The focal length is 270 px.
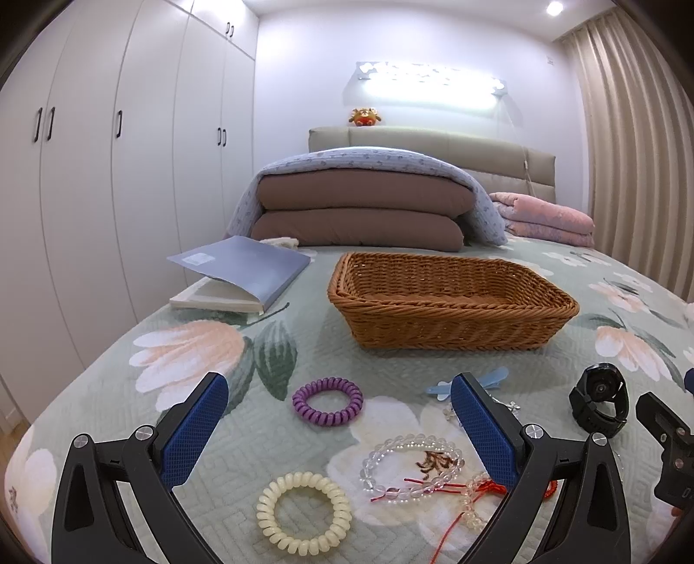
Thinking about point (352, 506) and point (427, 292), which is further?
point (427, 292)

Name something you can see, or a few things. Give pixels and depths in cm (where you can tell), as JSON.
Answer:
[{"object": "blue book", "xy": [237, 276], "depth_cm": 37.6}, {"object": "blue hair clip", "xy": [494, 378], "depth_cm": 19.9}, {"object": "clear bead bracelet", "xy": [410, 467]}, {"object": "cream coil hair tie", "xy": [304, 514]}, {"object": "brown wicker basket", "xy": [451, 321], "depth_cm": 23.2}, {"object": "black watch", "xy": [601, 401]}]

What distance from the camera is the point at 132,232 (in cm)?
86.8

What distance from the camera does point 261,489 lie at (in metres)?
0.130

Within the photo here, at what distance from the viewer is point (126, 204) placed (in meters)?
0.800

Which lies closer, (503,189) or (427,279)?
(427,279)

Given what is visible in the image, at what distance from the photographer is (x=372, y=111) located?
1.590 metres

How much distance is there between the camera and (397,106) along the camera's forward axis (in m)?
1.598

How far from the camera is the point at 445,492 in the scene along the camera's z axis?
12.4 centimetres

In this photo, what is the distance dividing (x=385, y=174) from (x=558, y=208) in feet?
3.664

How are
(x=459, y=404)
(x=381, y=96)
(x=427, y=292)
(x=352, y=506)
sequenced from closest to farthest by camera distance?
1. (x=459, y=404)
2. (x=352, y=506)
3. (x=427, y=292)
4. (x=381, y=96)

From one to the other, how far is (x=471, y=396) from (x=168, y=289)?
1395 millimetres

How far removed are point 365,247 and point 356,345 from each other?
47.8 centimetres

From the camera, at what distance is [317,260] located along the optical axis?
605mm

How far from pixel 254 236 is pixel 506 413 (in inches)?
30.42

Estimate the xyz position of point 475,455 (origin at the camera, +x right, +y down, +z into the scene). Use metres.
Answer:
(0.094, 0.111, 0.147)

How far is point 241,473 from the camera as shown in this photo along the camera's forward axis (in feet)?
0.457

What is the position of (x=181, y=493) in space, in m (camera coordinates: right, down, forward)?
(-0.104, 0.127, 0.115)
